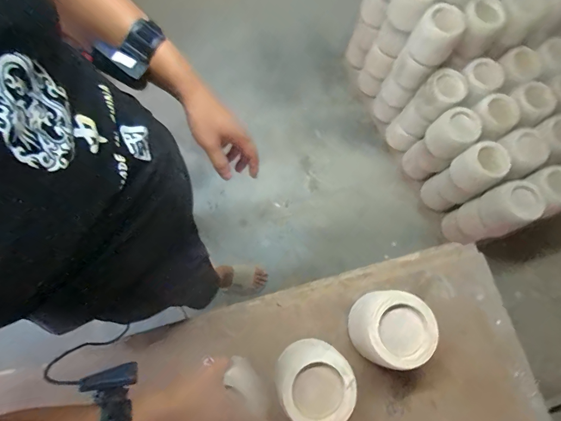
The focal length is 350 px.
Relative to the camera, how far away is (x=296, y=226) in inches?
54.91

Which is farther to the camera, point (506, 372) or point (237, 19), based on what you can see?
point (237, 19)

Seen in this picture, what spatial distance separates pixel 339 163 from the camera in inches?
57.21

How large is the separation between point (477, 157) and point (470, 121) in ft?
0.382

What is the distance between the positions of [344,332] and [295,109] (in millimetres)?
1066

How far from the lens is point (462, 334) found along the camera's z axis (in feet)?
2.325

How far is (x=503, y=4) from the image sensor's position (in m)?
1.001

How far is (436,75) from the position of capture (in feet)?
3.580

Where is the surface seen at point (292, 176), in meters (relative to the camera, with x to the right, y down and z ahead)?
(0.051, -0.142, 1.444)

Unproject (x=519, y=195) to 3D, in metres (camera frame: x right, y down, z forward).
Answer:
(0.689, -0.043, 0.997)

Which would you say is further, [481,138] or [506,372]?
[481,138]

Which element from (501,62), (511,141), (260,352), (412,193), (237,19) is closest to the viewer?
(260,352)

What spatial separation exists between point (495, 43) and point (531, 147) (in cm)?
36.5

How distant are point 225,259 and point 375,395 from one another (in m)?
0.797

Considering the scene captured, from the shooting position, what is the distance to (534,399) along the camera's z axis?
0.670 meters

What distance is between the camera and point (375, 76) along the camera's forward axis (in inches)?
52.49

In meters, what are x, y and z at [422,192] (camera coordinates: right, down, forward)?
(0.542, -0.069, 1.320)

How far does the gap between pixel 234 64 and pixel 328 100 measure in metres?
0.449

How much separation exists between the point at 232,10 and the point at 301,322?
1.520m

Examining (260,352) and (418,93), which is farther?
(418,93)

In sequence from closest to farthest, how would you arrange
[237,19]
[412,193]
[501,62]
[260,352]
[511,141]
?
[260,352] < [511,141] < [501,62] < [412,193] < [237,19]

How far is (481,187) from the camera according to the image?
3.565 ft

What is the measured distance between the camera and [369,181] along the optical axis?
4.678ft
